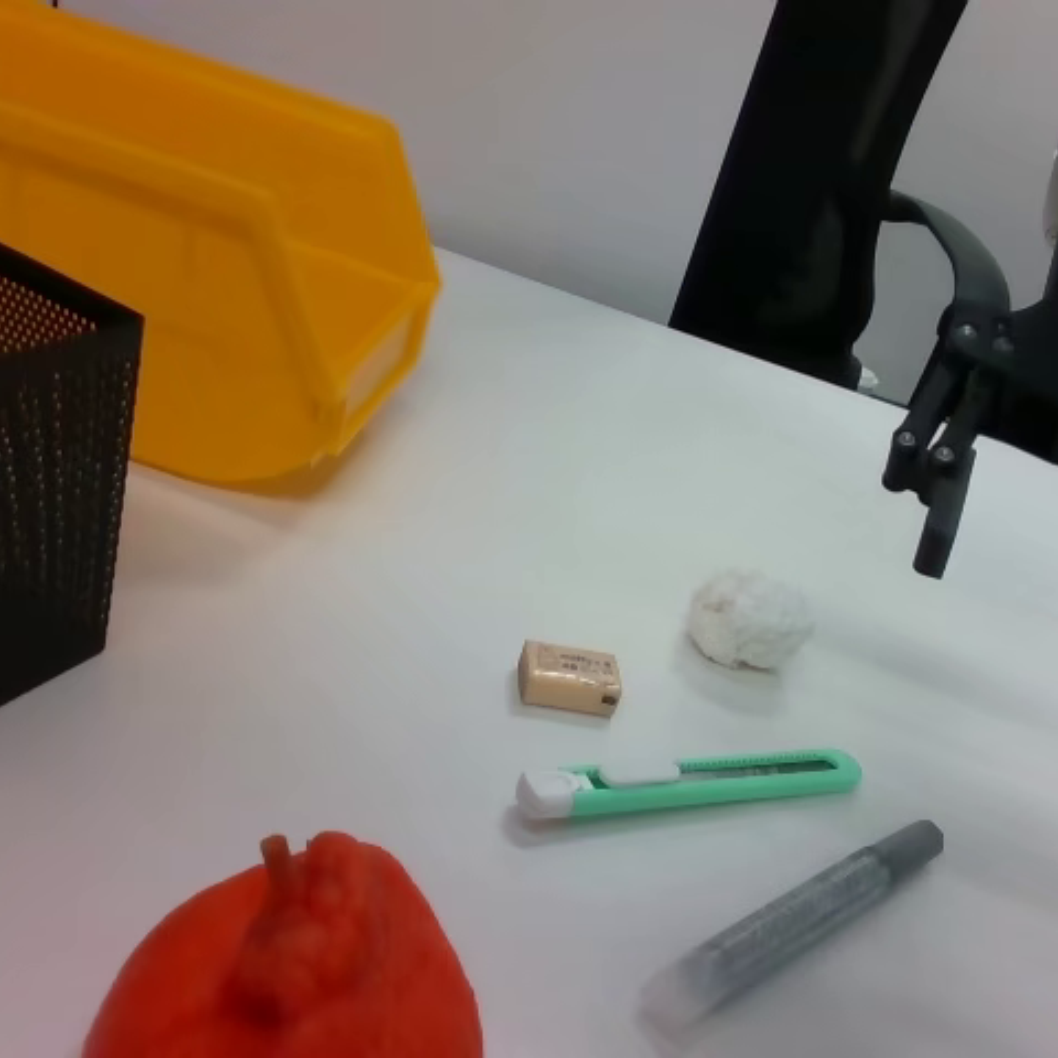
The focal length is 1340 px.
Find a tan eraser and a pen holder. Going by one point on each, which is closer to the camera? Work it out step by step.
Tan eraser: at (560, 677), depth ≈ 43.7 cm
Pen holder: at (12, 364), depth ≈ 31.6 cm
Depths: 31.6 < 43.7
Answer: pen holder
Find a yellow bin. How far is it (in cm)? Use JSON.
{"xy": [243, 208], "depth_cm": 42.9}
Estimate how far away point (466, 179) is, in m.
0.81
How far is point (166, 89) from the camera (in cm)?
54.5
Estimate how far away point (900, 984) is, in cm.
37.9
